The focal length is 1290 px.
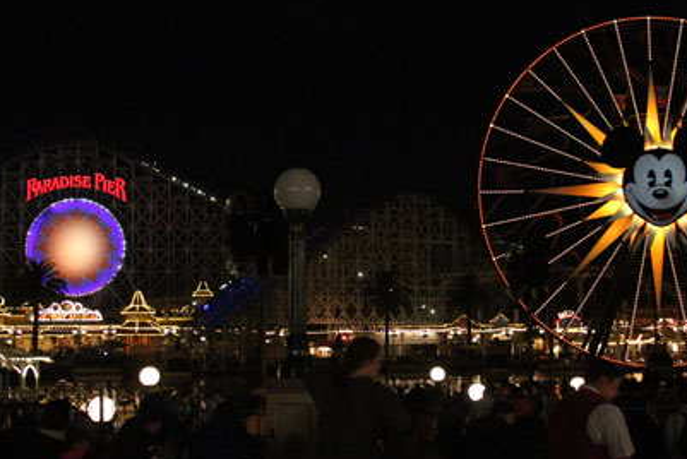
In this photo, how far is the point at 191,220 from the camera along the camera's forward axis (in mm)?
65327

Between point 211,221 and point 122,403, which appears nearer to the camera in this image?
point 122,403

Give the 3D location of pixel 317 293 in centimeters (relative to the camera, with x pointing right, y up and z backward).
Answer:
(-116, -291, -5873)

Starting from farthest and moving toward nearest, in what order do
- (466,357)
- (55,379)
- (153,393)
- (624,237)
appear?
(466,357) → (55,379) → (624,237) → (153,393)

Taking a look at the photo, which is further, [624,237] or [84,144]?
[84,144]

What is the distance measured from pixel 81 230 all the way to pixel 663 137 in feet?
162

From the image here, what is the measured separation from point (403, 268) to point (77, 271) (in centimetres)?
1823

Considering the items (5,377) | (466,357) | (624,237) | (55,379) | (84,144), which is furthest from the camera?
(84,144)

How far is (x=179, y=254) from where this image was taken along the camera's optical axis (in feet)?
222

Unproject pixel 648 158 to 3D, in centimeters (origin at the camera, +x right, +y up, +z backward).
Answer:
(527, 123, -2216)

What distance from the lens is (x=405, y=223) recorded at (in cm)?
6049

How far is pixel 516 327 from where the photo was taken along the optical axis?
215 feet

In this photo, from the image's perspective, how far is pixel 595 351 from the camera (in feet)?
82.3

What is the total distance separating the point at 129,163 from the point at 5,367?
109ft

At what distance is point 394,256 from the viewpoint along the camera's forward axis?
60564 millimetres

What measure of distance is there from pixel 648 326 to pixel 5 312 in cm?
3327

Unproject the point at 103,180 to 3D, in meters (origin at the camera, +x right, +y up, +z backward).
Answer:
(-12.01, 2.45, -65.37)

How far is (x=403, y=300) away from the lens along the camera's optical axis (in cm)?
6454

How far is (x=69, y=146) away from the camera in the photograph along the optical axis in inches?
2504

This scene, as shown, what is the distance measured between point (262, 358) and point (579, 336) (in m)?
37.9

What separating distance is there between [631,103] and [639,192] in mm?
3894

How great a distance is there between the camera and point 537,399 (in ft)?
46.1

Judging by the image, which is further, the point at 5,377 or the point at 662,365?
the point at 5,377
